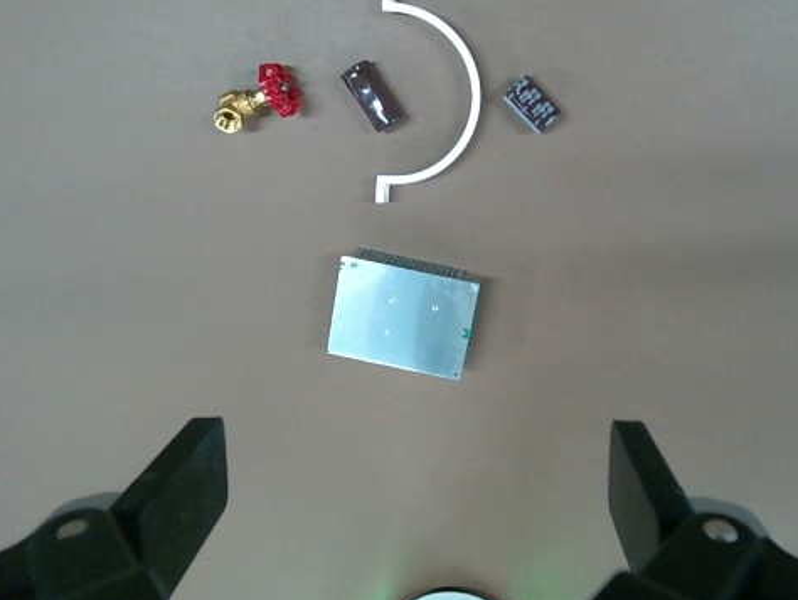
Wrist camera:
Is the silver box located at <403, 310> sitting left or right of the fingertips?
Left, I think.
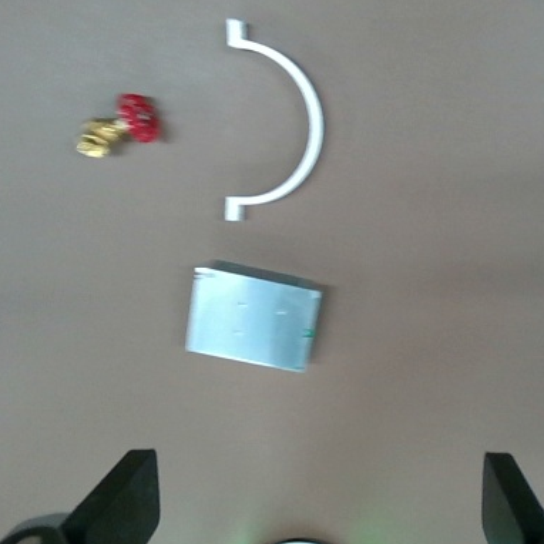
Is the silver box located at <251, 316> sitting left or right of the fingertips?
Left, I think.
